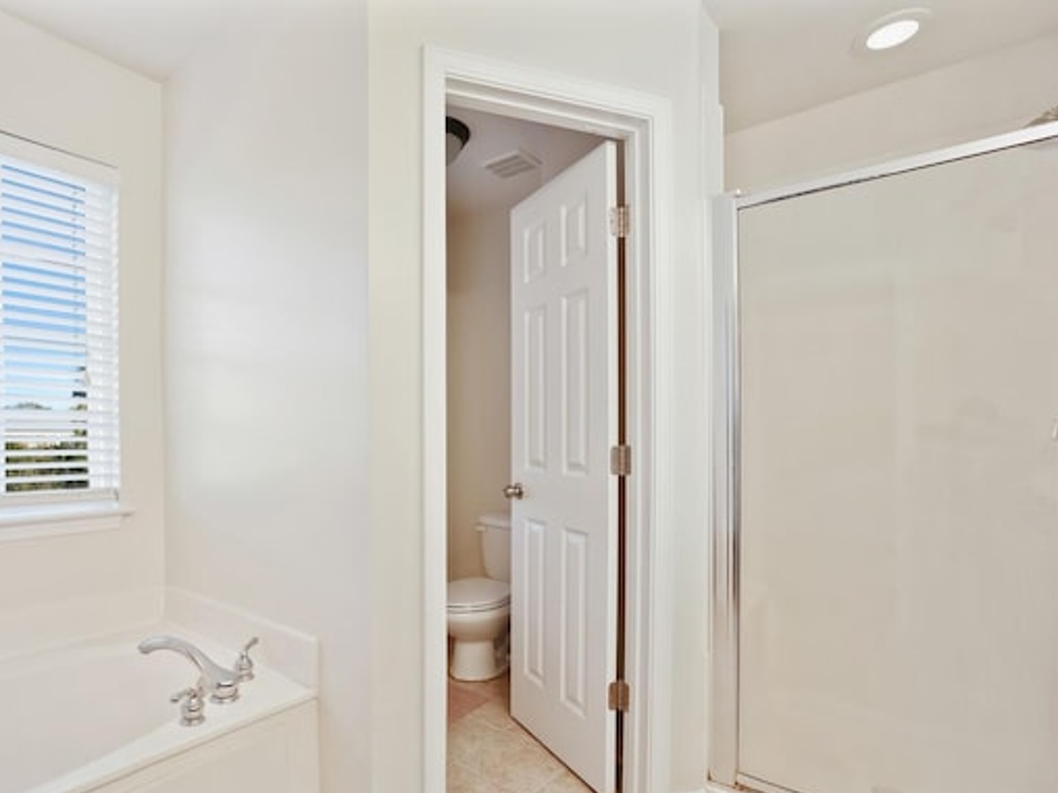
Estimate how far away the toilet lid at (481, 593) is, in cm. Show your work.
Edge pixels: (446, 596), (509, 591)
Physical size ~ 29.8 cm
Size in pixels = sqrt((509 - 446)**2 + (596 - 591)**2) = 63 px
Focal length ~ 560 px
Depth = focal length * physical size / size in pixels = 560 * 29.8 / 63 = 264.9 cm
